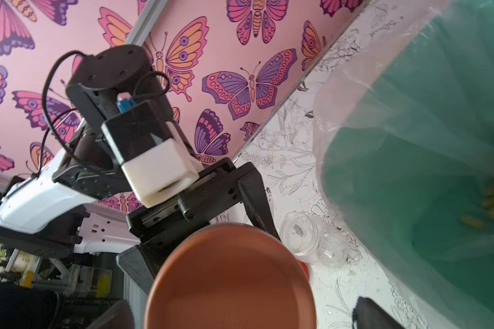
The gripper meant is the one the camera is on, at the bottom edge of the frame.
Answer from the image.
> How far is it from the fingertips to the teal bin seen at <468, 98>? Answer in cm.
roughly 28.7 centimetres
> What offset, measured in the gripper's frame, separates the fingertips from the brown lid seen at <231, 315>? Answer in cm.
0.6 centimetres left, then 1.1 centimetres down, then 0.7 centimetres forward
